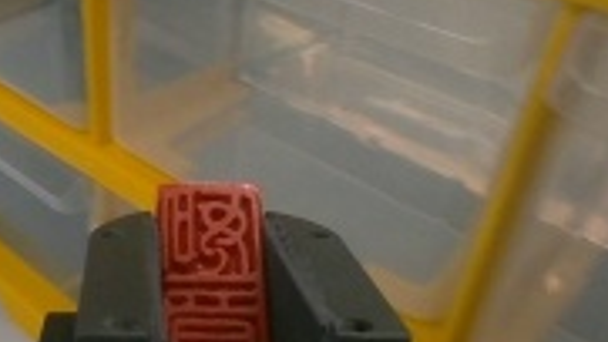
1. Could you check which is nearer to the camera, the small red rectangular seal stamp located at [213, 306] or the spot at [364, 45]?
the small red rectangular seal stamp located at [213, 306]
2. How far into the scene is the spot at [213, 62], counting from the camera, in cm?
19.1 cm
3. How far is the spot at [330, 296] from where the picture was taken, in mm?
82 mm
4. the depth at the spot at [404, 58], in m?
0.158 m
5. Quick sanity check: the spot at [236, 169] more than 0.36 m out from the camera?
no
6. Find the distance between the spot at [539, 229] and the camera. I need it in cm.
15.4 cm
